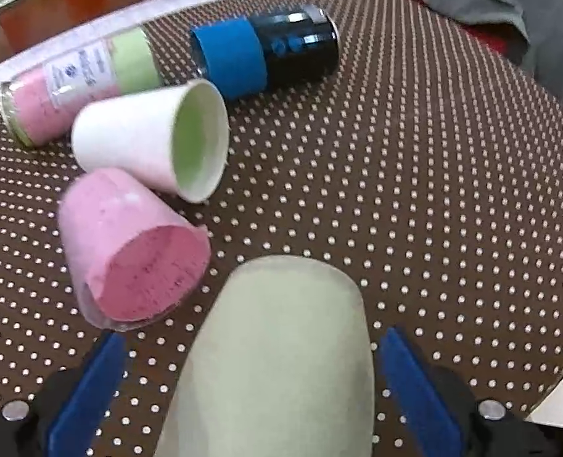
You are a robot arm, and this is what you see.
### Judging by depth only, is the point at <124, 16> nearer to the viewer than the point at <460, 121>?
no

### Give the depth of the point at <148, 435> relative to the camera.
15.8cm

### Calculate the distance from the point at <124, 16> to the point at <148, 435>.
51.7cm

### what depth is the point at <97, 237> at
16.0cm

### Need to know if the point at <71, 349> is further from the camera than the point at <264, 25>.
no

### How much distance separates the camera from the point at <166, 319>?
19.6cm

